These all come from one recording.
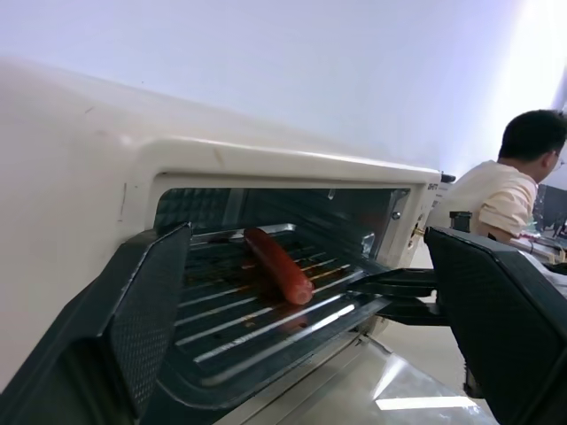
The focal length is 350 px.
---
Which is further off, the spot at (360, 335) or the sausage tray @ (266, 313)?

the spot at (360, 335)

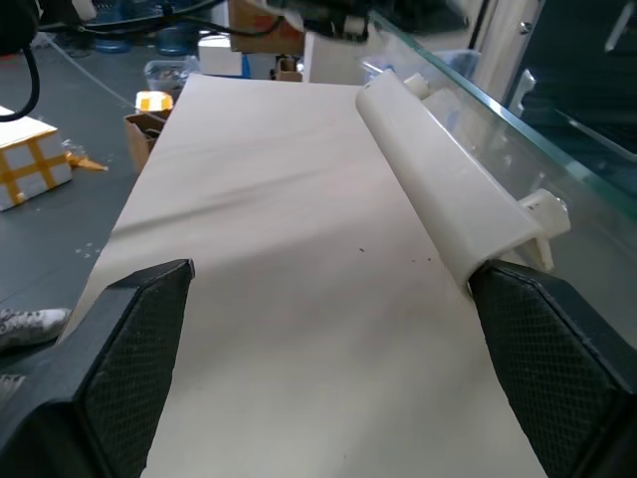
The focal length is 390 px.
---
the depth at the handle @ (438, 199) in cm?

10.6 centimeters

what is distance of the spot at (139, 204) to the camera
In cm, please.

30.7 centimeters

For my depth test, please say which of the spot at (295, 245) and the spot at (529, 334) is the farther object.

the spot at (295, 245)

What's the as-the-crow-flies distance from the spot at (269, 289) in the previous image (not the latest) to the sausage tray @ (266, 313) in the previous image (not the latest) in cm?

2.9 centimeters

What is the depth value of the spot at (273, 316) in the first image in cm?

21.0 centimeters

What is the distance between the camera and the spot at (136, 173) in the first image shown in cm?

8.8 centimeters

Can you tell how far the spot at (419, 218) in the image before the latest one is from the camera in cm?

34.7 centimeters

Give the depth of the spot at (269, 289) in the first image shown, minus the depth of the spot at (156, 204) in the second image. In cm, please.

-6.9 centimeters

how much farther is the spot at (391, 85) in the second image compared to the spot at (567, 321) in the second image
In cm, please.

9.5 centimeters

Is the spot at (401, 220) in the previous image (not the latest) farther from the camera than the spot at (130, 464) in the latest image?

yes

